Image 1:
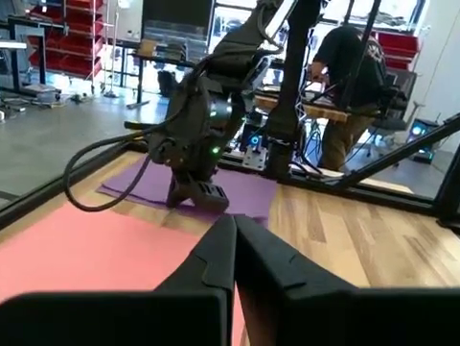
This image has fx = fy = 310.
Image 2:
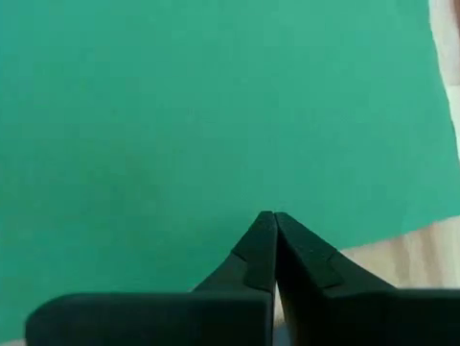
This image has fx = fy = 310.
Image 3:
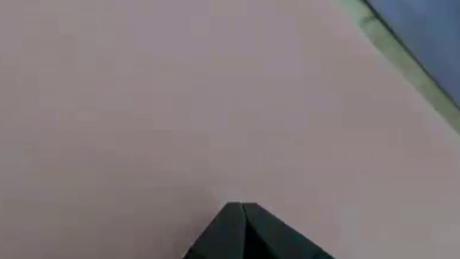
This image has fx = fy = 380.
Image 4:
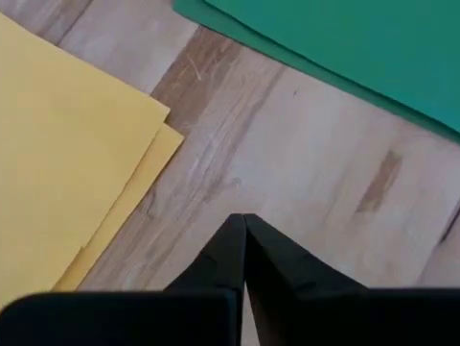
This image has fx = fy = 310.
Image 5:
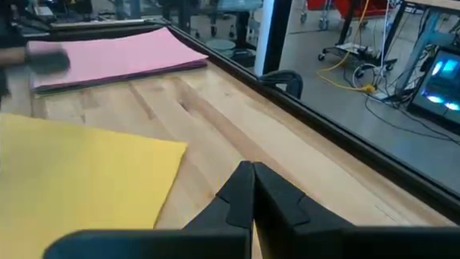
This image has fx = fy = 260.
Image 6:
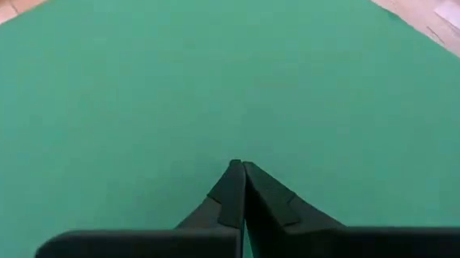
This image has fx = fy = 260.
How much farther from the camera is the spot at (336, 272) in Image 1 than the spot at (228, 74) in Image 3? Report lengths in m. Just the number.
0.332
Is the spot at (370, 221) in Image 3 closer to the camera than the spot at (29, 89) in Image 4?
yes
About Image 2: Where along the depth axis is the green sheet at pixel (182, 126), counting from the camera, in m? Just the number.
0.129
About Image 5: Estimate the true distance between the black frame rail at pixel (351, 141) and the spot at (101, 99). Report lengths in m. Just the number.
0.360
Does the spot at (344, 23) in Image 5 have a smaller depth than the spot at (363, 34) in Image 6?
no
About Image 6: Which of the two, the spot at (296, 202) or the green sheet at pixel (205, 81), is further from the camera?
green sheet at pixel (205, 81)
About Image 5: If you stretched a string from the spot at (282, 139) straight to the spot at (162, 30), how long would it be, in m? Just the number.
0.499
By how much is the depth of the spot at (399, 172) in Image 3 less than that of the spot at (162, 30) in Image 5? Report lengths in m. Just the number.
0.541
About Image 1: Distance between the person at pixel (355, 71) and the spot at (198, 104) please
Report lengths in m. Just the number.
1.677
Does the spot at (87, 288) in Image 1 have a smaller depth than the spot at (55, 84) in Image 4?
no
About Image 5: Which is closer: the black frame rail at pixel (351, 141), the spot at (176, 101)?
black frame rail at pixel (351, 141)
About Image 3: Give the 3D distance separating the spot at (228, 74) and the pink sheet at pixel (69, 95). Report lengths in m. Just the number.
0.051
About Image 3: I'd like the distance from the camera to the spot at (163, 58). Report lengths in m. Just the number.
0.120
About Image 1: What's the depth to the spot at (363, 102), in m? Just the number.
1.929
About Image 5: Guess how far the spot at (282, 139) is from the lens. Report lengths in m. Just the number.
0.346
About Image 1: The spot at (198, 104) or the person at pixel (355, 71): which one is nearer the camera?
spot at (198, 104)
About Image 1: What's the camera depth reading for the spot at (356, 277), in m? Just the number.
0.457
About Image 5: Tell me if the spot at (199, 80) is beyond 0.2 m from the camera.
yes
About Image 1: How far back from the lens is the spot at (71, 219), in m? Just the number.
0.449
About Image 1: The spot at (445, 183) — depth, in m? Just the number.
0.677
